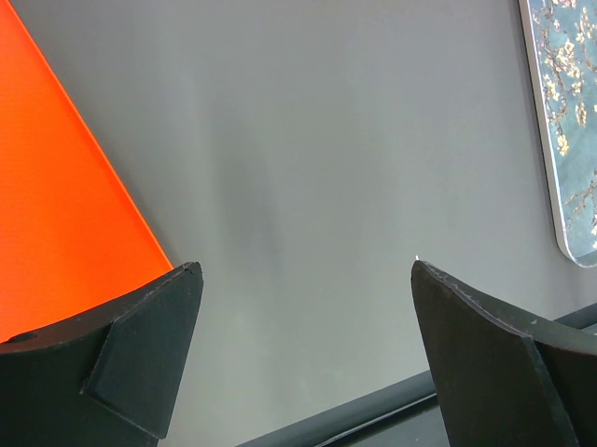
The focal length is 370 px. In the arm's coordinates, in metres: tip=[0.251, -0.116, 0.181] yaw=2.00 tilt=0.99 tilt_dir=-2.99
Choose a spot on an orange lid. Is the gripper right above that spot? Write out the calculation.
Orange lid: pixel (79, 247)
Going straight down, the gripper lands at: (230, 259)
Gap right in the picture ~ -0.110 m
Gap up in the picture ~ 0.010 m
Picture right, in the arm's axes = (cos(yaw), sin(yaw)) = (cos(2.00), sin(2.00)) = (-0.416, 0.909)
Picture up, in the arm's axes = (-sin(yaw), cos(yaw)) = (-0.909, -0.416)
Move = gap right * picture right + gap up * picture up = -0.110 * (-0.416, 0.909) + 0.010 * (-0.909, -0.416) = (0.037, -0.104) m
Target = tip + move = (0.251, -0.116) + (0.037, -0.104) = (0.288, -0.220) m
Length of the move = sqrt(0.037**2 + (-0.104)**2) = 0.110 m
Lined up (within 0.02 m)? 0.110 >= 0.02, so no
